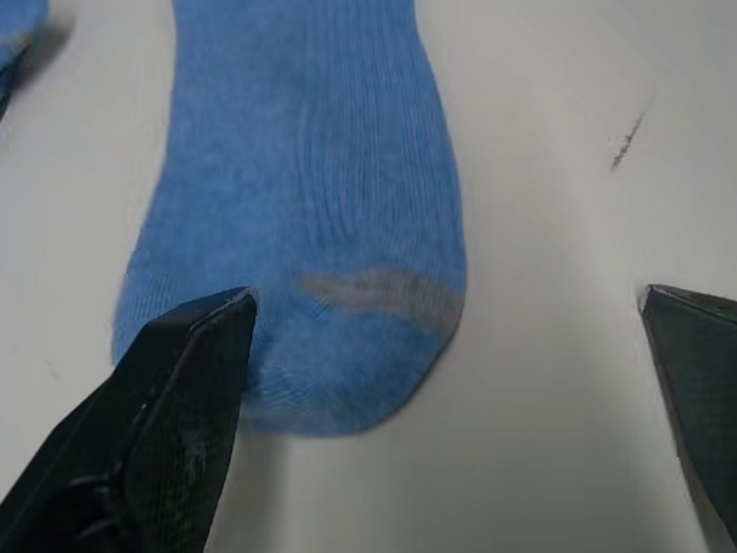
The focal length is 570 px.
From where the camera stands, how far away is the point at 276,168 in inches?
4.91

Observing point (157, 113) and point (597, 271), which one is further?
point (157, 113)

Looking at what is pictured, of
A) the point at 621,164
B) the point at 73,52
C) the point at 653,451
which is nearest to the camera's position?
the point at 653,451

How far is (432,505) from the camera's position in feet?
0.31

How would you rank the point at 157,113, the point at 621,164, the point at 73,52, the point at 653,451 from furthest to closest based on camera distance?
the point at 73,52, the point at 157,113, the point at 621,164, the point at 653,451

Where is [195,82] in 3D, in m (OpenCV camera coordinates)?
(-0.048, -0.054, 0.157)

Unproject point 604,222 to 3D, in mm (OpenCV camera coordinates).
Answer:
(46, -10, 108)

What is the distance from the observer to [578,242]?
4.22 inches

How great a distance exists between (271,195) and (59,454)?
0.07m

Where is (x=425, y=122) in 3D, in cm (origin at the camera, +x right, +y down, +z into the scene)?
(1.3, -3.5, 12.7)

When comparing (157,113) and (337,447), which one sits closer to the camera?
(337,447)

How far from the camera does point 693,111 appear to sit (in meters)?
0.11

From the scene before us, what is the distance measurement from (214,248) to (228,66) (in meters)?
0.06

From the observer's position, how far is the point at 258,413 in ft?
0.34

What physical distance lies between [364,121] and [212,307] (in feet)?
0.20

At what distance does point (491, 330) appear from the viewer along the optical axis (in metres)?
0.10

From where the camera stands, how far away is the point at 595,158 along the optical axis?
0.12 metres

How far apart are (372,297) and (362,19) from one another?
0.271 feet

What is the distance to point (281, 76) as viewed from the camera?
142mm

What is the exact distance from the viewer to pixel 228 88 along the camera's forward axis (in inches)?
5.83

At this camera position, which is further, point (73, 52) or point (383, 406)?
point (73, 52)

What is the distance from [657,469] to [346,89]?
0.10 meters

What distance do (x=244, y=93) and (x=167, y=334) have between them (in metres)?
0.09
